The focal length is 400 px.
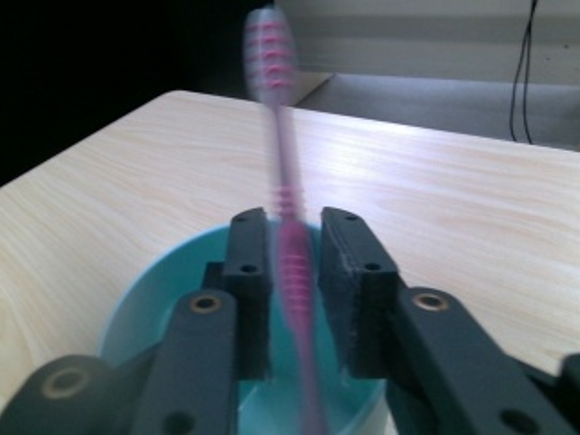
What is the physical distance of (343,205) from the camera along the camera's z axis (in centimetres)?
30.3

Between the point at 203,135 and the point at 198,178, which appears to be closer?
the point at 198,178

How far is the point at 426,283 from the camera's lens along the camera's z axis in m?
0.235

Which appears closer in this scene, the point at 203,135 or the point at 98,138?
the point at 203,135

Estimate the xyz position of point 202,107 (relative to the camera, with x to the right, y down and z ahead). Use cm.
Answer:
(-11.4, -14.1, 49.9)

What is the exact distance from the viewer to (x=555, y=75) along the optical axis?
3.967ft

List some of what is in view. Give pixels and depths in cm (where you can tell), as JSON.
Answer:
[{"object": "cup", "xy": [147, 299], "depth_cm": 13.3}, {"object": "toothbrush", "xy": [281, 154]}]

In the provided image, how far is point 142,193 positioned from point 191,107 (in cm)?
18.4

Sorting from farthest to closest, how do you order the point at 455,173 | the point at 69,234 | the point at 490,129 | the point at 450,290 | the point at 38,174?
the point at 490,129
the point at 38,174
the point at 69,234
the point at 455,173
the point at 450,290

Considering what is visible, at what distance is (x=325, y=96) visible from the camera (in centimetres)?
205.2

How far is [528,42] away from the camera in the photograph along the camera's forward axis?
46.71 inches

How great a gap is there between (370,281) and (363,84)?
2149 mm

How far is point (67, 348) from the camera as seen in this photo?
23.9 centimetres

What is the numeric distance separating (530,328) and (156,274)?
0.183 meters

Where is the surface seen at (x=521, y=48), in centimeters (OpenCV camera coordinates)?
(67.6, -49.9, 120.8)

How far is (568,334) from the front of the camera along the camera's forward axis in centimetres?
19.9

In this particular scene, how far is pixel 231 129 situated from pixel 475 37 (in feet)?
3.723

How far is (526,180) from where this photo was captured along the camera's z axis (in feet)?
0.946
